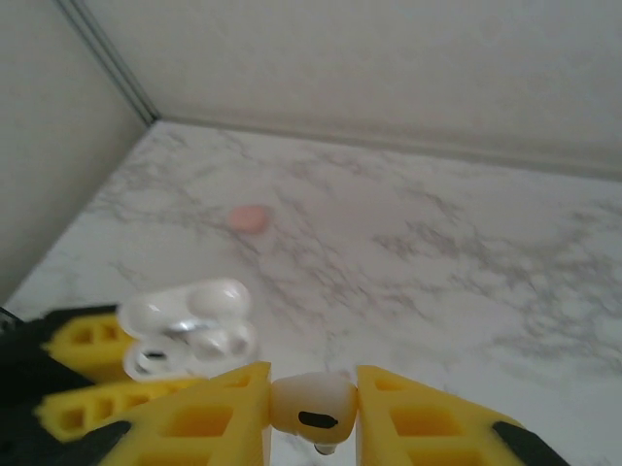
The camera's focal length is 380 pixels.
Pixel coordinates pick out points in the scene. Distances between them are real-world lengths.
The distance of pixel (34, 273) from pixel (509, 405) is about 74.8 cm.
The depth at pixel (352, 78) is 57.3 cm.
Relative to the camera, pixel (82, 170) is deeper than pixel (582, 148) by 26.0 cm.
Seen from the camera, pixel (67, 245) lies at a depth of 68.3 cm.
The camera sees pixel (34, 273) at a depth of 66.4 cm.
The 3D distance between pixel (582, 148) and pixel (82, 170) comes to 87.9 cm.
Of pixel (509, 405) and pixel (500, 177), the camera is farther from pixel (500, 177).
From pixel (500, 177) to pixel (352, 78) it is 26.0 cm.
